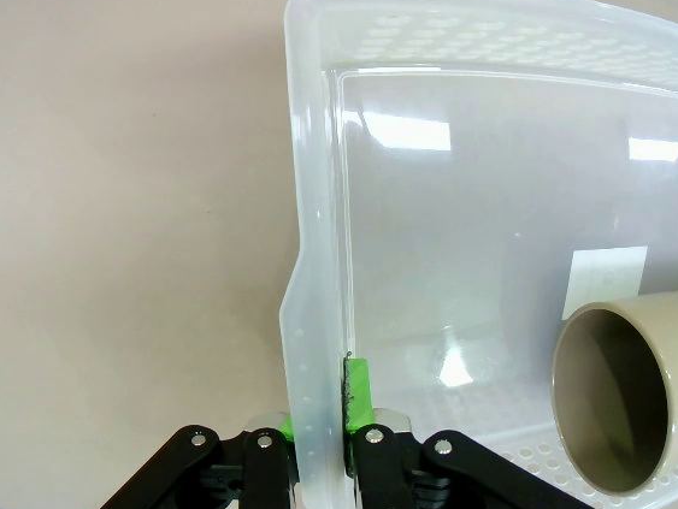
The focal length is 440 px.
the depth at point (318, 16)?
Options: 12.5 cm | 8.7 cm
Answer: 8.7 cm
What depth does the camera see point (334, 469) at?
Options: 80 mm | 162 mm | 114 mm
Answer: 114 mm
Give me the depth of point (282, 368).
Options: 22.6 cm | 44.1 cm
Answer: 22.6 cm
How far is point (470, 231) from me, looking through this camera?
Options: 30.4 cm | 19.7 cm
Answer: 19.7 cm
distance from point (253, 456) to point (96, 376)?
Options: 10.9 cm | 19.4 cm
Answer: 19.4 cm
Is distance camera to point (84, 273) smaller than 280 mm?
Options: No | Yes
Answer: Yes
